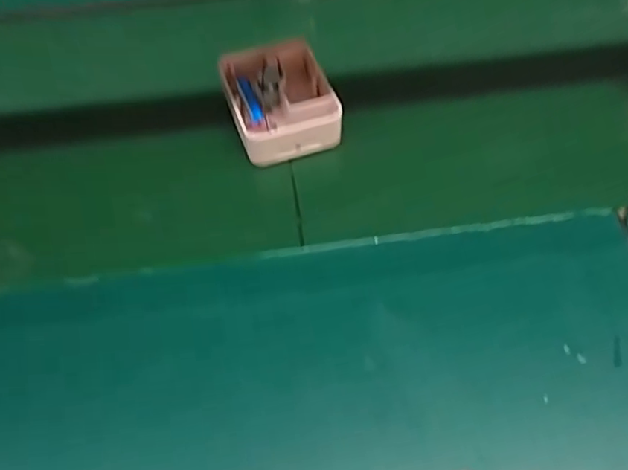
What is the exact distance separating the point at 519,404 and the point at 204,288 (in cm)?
26.1

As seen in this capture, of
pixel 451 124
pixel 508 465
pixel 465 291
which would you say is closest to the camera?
pixel 508 465

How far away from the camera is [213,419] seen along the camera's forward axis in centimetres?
43.7

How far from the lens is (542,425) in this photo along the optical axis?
40.9cm

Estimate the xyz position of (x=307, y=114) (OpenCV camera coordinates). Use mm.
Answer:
(-6, -119, 561)

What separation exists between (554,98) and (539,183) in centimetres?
9.6

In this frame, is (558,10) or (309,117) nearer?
(309,117)

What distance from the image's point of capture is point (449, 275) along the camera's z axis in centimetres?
48.0

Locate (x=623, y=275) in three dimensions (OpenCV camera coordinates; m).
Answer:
(0.258, 0.034, 0.473)

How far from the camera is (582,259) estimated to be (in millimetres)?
487

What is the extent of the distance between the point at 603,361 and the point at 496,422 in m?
0.10

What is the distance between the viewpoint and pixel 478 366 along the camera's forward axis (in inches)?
16.96

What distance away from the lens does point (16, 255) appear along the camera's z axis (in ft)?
1.64

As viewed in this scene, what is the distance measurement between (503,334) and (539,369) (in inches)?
1.44

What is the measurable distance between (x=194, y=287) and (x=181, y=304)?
17mm

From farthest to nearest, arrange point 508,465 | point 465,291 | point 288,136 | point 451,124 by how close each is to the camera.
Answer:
1. point 451,124
2. point 288,136
3. point 465,291
4. point 508,465

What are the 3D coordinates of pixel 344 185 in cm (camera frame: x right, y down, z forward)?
(3.6, -5.7, 65.6)

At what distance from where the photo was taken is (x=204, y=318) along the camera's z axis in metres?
0.47

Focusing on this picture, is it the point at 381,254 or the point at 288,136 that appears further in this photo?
the point at 288,136

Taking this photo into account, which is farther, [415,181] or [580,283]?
[415,181]

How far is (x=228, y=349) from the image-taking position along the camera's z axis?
0.46 m

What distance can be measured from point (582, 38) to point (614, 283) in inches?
16.16

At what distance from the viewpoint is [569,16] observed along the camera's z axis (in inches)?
28.47
